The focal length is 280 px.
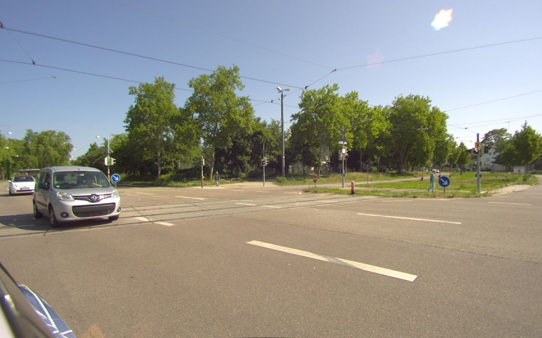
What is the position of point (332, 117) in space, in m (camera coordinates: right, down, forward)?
(9.64, -7.22, 41.05)

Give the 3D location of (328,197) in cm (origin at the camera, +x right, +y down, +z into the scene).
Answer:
(353, 163, 1614)

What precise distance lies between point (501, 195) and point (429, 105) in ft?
146

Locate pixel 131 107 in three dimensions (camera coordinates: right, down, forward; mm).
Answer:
(-18180, -7937, 37716)

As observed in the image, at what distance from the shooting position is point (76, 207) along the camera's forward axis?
8603mm

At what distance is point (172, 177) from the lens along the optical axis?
43080 mm

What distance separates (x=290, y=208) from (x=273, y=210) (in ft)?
3.11

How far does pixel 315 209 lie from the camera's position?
1092 centimetres

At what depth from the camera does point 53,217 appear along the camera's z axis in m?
8.50

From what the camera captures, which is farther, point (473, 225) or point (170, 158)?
point (170, 158)

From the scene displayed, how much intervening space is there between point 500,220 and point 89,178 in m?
13.6

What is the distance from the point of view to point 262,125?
46.0 meters

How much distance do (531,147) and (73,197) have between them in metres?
42.0

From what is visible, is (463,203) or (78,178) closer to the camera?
(78,178)

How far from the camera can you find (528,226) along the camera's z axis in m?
6.94

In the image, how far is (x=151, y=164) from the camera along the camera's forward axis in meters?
50.5

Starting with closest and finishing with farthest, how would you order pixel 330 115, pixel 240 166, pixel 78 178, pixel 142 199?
pixel 78 178, pixel 142 199, pixel 330 115, pixel 240 166

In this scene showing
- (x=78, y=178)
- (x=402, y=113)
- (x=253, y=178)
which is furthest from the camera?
(x=402, y=113)

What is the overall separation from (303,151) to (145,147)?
27402 millimetres

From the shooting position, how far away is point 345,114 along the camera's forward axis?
132 ft

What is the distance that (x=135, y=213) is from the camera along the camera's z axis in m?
10.5

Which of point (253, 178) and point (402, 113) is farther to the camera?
point (402, 113)

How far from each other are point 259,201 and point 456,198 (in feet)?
32.3
